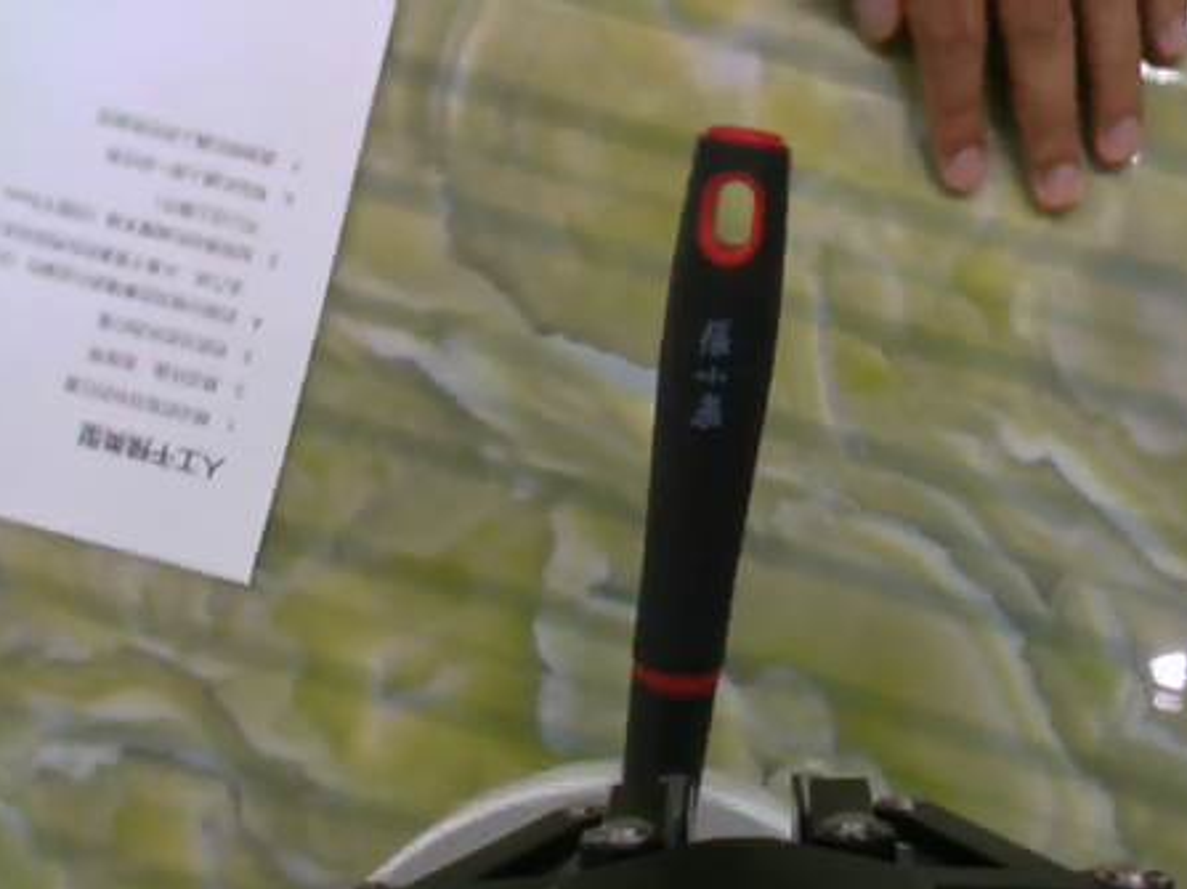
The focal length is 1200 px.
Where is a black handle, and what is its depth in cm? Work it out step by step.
Position in the image: (728, 274)
Edge pixels: (653, 450), (755, 465)
Size in the image = √((755 − 653)² + (465 − 450)²) = 103 px
Actual size ≈ 2.4 cm
Depth = focal length × actual size ÷ size in the image = 1200 × 2.4 ÷ 103 = 28.0 cm
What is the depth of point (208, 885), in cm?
40.1
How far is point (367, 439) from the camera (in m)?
0.402
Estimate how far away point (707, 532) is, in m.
0.277
